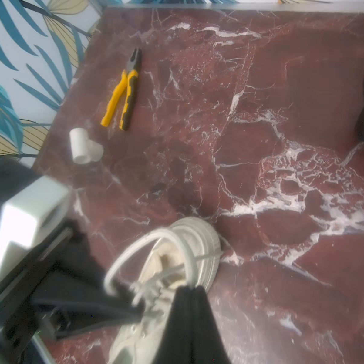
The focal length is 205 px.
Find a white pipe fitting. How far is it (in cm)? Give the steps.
Position in the image: (84, 144)
Endpoints: (84, 128), (89, 162)
Apparent size = sqrt((89 - 84)^2 + (162 - 128)^2) = 34 px
Physical size: about 6.7 cm
Depth = focal length * physical size / apparent size = 205 * 6.7 / 34 = 40.4 cm
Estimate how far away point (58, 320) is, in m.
0.17
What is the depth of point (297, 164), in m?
0.28
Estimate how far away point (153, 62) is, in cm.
43.9
